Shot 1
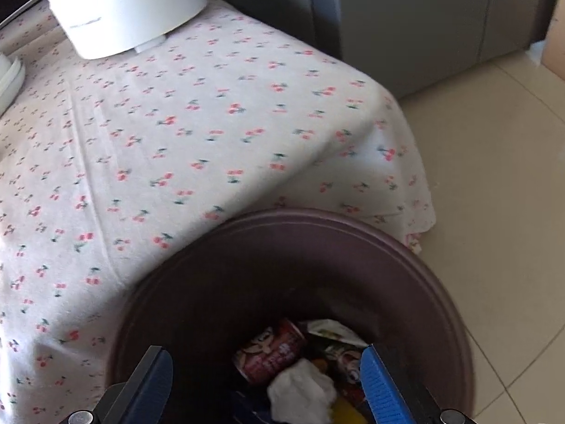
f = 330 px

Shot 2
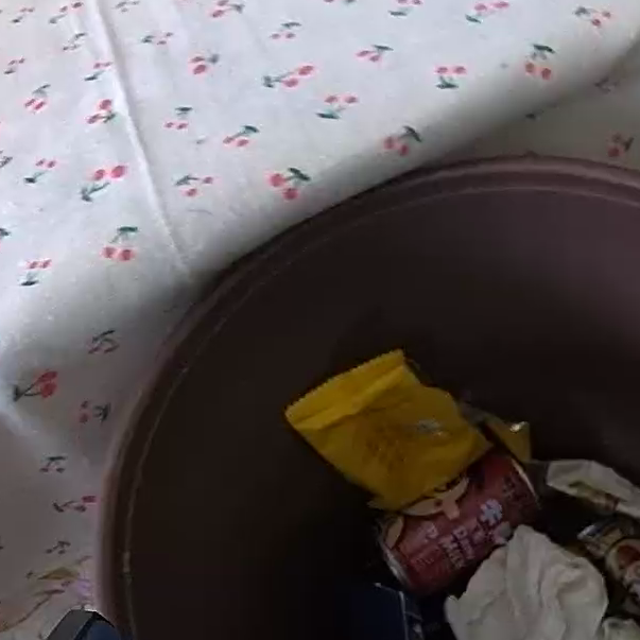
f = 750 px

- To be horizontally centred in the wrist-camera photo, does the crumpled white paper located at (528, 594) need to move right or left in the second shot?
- Left
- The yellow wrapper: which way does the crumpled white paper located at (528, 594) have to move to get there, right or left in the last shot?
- Left
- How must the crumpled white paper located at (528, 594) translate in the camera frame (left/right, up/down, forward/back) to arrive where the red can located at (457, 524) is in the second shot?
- Left 3.8 centimetres, up 3.8 centimetres, forward 0.9 centimetres
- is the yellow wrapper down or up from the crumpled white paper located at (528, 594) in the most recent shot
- Up
